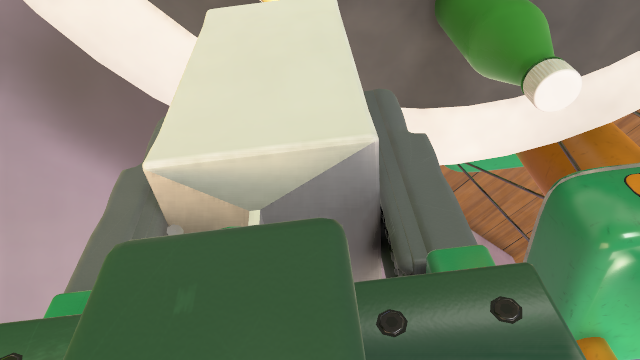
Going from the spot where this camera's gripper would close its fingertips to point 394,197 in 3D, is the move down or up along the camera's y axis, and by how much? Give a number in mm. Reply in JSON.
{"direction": "down", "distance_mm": 20}

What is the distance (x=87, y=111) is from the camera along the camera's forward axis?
75.7 cm

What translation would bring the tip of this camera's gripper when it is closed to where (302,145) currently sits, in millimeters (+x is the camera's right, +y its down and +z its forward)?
(10, 8, -60)

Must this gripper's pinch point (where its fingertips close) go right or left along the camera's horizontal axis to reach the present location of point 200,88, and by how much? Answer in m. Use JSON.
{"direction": "left", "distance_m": 0.020}

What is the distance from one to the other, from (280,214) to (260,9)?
0.115 meters

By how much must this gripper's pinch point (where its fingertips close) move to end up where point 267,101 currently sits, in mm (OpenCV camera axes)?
(0, -5, -42)

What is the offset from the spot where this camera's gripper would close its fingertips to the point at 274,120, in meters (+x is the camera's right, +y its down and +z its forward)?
(0.003, 0.001, -0.050)

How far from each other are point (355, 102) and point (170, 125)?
47mm

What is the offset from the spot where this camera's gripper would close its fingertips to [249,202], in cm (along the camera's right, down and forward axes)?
(-0.2, 2.1, -6.0)

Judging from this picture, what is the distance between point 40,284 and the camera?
1.710 ft

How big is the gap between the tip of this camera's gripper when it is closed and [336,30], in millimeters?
41

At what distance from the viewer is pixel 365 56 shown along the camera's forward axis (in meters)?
0.432

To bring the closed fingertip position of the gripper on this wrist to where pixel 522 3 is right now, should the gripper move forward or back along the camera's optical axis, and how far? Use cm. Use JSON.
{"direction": "forward", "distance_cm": 15.5}

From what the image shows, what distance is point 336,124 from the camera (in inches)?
4.03

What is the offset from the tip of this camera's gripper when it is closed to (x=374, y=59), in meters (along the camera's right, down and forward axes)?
(0.068, -0.104, 0.278)

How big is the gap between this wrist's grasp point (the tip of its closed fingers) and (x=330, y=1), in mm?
60

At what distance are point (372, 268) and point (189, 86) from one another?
0.074 metres

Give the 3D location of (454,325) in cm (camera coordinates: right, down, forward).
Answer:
(2.0, 2.2, 6.7)

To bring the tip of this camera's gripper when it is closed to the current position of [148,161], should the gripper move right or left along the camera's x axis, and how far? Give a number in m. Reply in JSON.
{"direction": "left", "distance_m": 0.025}

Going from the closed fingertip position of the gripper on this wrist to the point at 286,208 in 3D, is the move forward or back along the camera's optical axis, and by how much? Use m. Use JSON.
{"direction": "back", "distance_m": 0.069}
